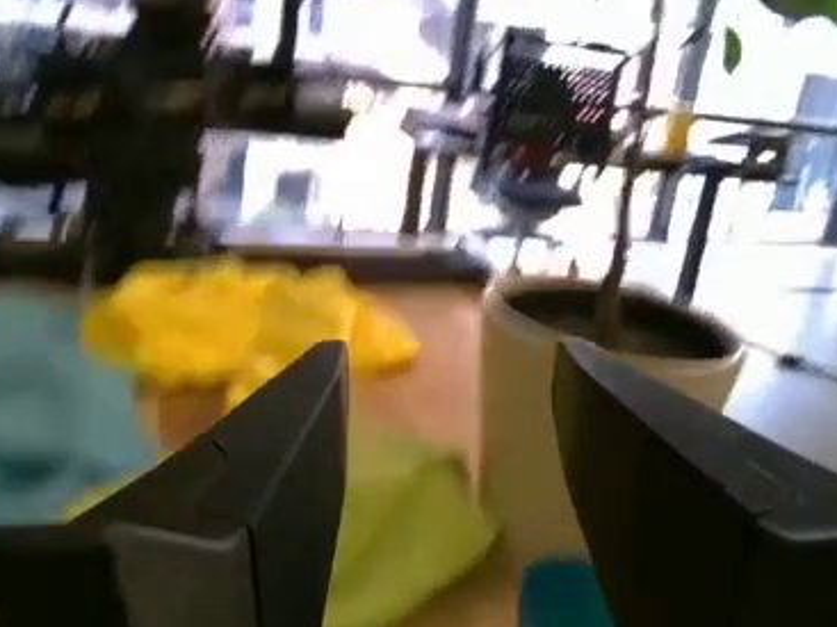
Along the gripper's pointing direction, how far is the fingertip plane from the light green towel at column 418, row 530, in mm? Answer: Approximately 190 mm
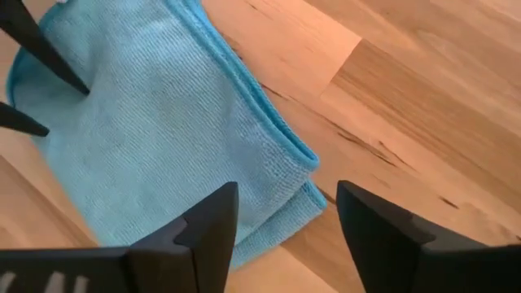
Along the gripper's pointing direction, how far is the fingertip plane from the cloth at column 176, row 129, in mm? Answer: Approximately 66 mm
